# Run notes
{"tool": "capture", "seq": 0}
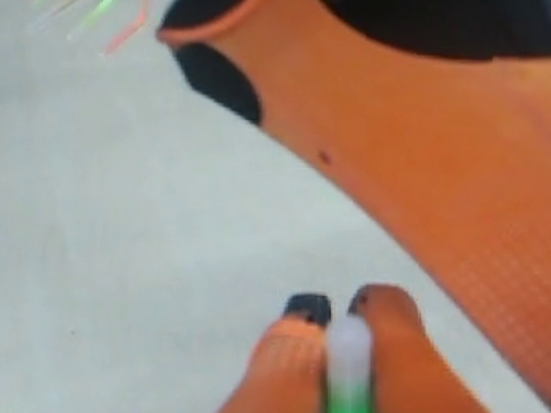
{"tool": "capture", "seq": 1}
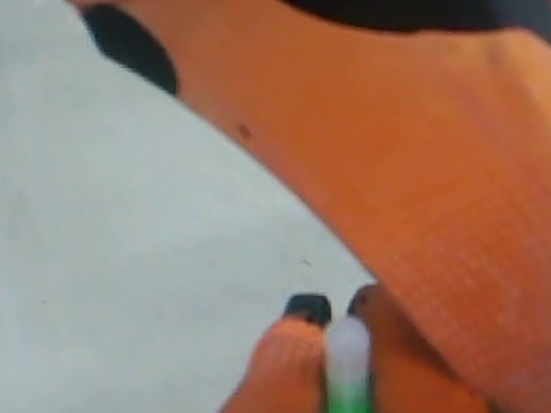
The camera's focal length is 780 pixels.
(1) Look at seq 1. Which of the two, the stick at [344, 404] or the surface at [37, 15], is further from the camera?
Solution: surface at [37, 15]
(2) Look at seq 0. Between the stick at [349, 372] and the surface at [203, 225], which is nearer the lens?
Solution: stick at [349, 372]
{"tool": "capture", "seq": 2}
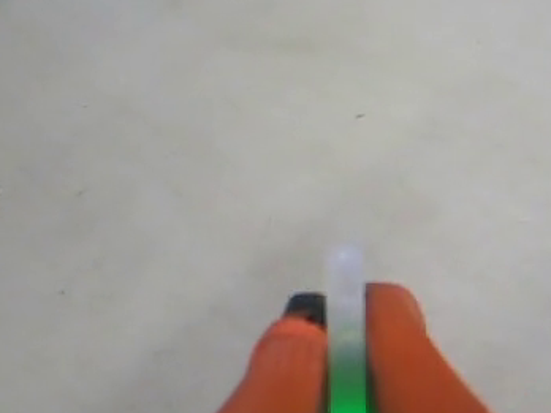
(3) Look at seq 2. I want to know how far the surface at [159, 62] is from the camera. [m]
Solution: 0.617
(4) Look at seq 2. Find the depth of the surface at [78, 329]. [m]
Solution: 0.443
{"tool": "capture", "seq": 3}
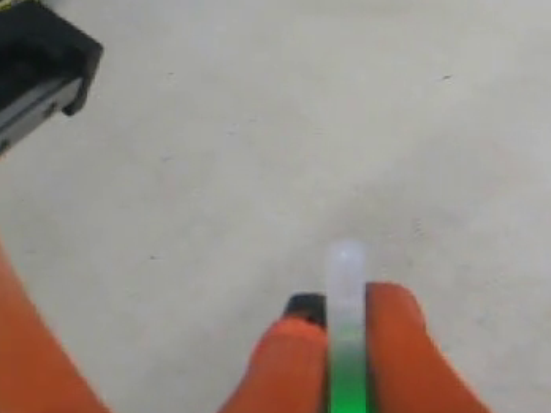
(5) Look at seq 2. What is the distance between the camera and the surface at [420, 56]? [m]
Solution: 0.565
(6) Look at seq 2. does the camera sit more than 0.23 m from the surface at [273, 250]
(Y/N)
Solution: Y.
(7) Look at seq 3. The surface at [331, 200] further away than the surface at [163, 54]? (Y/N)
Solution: N.
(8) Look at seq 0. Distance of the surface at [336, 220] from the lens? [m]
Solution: 0.442
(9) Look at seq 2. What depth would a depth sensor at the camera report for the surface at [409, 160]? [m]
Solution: 0.494
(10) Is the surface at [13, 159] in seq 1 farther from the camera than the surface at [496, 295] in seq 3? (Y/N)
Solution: Y.
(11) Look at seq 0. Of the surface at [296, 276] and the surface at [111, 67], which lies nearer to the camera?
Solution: surface at [296, 276]
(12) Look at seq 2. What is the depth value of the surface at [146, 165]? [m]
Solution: 0.532
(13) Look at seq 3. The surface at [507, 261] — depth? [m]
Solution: 0.343
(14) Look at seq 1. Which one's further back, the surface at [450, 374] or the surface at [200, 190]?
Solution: surface at [200, 190]
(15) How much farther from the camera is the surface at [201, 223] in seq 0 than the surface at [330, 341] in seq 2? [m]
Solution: 0.339
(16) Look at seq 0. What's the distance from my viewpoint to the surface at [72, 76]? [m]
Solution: 0.529
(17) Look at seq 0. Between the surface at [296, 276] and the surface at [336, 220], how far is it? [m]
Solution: 0.045
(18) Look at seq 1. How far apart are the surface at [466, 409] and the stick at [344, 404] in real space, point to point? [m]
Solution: 0.020
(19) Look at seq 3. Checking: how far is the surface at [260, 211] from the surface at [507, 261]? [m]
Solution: 0.136
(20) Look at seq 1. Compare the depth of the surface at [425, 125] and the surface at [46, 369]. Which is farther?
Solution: surface at [46, 369]
